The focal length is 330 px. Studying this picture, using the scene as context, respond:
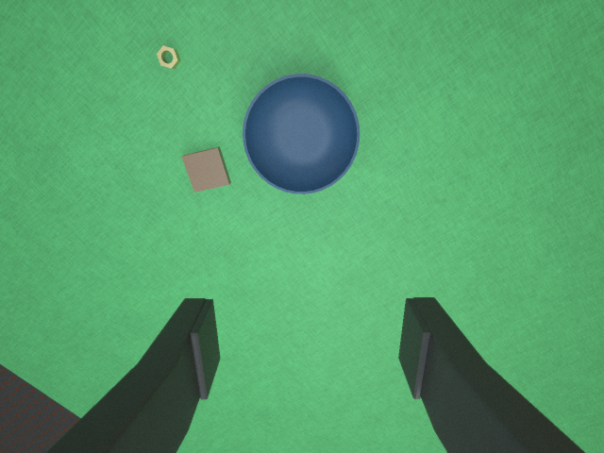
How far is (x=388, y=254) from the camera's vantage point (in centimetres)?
44.4

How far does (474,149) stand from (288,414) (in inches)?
19.88

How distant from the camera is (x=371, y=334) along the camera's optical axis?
0.50 meters

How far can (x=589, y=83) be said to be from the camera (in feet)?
1.18

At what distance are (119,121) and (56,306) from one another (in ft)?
0.99

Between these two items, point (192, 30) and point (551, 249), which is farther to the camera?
point (551, 249)

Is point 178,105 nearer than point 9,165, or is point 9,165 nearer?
point 178,105

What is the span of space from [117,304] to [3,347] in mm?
217

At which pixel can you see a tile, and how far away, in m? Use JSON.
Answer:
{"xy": [207, 169], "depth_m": 0.392}

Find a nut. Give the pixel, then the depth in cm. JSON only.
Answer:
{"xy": [162, 57], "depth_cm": 35.0}

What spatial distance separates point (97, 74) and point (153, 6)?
0.10 meters

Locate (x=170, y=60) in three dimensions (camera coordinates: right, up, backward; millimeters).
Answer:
(-143, 179, -357)

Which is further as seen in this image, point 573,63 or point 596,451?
point 596,451

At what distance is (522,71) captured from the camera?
1.165 feet

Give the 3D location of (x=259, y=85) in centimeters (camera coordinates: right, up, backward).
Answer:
(-4.8, 15.6, -36.5)

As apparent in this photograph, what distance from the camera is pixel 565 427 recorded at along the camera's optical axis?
1.863ft

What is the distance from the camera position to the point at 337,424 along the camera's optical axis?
0.57 metres

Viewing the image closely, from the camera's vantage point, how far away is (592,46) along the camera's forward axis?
345mm

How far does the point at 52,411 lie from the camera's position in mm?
1471

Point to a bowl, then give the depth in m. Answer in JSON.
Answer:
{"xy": [301, 133], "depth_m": 0.380}
